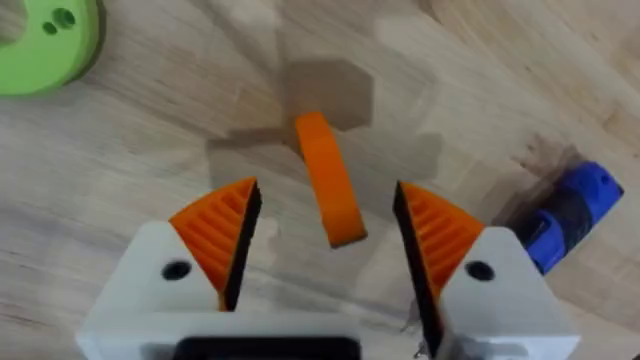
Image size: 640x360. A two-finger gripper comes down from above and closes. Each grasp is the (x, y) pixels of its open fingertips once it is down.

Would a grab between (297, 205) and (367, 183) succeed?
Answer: Yes

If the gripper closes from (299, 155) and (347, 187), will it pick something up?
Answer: No

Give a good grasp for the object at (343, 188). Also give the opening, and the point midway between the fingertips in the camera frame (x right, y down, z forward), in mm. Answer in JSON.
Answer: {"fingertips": [[291, 192], [365, 170]], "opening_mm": 42, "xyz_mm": [2, 4, 199]}

